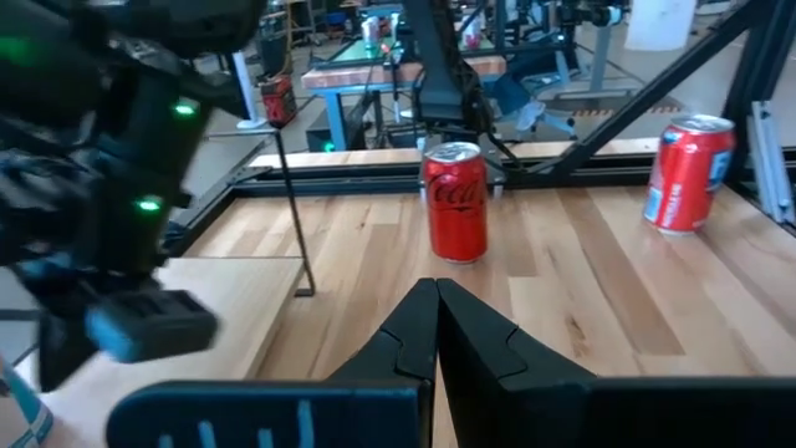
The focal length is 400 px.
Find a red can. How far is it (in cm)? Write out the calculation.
Position in the image: (698, 138)
Edge pixels: (674, 233), (705, 115)
Apparent size = √((705 - 674)² + (233 - 115)²) = 122 px
Real size ≈ 13.2 cm
Distance = focal length × real size / apparent size = 400 × 13.2 / 122 = 43.3 cm
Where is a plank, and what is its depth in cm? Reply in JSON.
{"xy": [244, 286], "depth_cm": 38.2}
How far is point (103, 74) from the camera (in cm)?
19.3
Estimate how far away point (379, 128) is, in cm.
279.8
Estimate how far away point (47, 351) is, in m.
0.235
